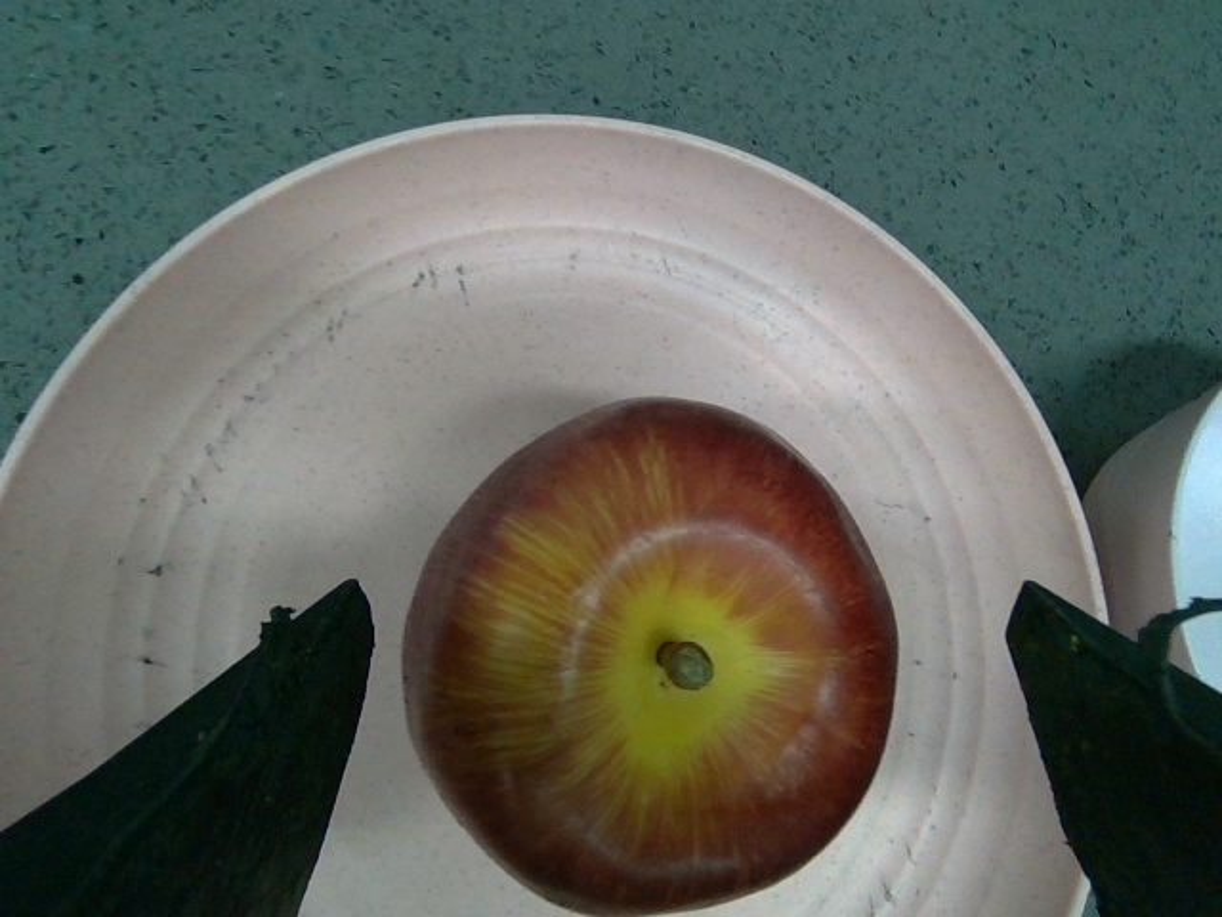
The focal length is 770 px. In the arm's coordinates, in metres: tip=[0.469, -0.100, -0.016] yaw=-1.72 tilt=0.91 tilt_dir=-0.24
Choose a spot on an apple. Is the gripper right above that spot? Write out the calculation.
Apple: at (652, 755)
Where the gripper would land: (686, 608)
Error right in the picture ≈ -0.004 m
Error up in the picture ≈ -0.019 m
Picture right, in the arm's axes = (cos(yaw), sin(yaw)) = (cos(-1.72), sin(-1.72)) = (-0.149, -0.989)
Picture up, in the arm's axes = (-sin(yaw), cos(yaw)) = (0.989, -0.149)
Move = error right · picture right + error up · picture up = -0.004 · (-0.149, -0.989) + (-0.019) · (0.989, -0.149) = (-0.018, 0.007) m
Target = tip + move = (0.469, -0.100) + (-0.018, 0.007) = (0.451, -0.093) m
Distance to move = √((-0.018)² + 0.007²) = 0.019 m
Lined up (within 0.02 m)? 0.019 < 0.02, so yes
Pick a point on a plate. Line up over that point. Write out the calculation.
Plate: at (573, 285)
Where the gripper would land: (686, 608)
Error right in the picture ≈ -0.014 m
Error up in the picture ≈ 0.085 m
Picture right, in the arm's axes = (cos(yaw), sin(yaw)) = (cos(-1.72), sin(-1.72)) = (-0.149, -0.989)
Picture up, in the arm's axes = (-sin(yaw), cos(yaw)) = (0.989, -0.149)
Move = error right · picture right + error up · picture up = -0.014 · (-0.149, -0.989) + 0.085 · (0.989, -0.149) = (0.086, 0.001) m
Target = tip + move = (0.469, -0.100) + (0.086, 0.001) = (0.555, -0.099) m
Distance to move = √(0.086² + 0.001²) = 0.086 m
Lined up already (within 0.02 m)? 0.086 ≥ 0.02, so no
